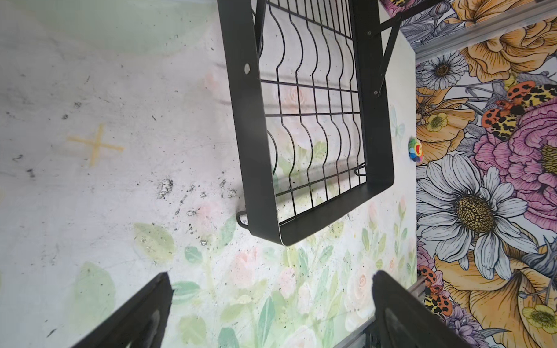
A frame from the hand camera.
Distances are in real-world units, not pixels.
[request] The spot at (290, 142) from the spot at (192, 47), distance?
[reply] 15.8 cm
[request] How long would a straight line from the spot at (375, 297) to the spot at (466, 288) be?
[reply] 78.9 cm
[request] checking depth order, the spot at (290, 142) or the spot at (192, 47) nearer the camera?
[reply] the spot at (192, 47)
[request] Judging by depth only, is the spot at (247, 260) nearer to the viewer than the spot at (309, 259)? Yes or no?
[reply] yes
